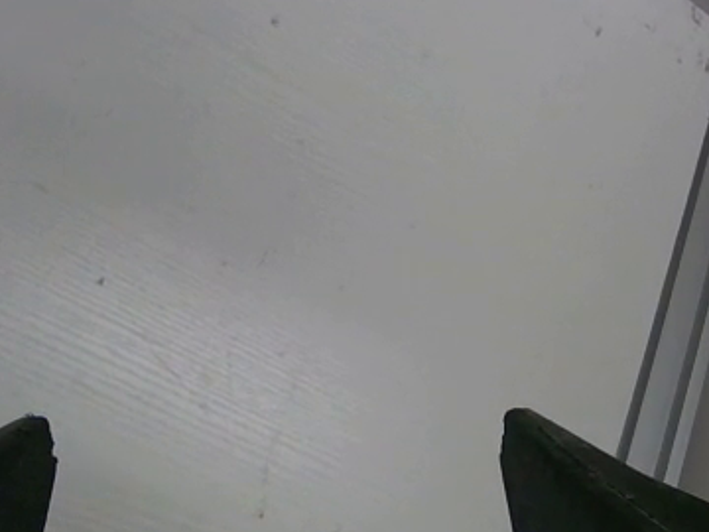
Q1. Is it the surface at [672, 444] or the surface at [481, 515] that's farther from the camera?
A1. The surface at [672, 444].

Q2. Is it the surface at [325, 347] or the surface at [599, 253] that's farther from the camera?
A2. The surface at [599, 253].

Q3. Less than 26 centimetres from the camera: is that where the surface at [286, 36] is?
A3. Nope.

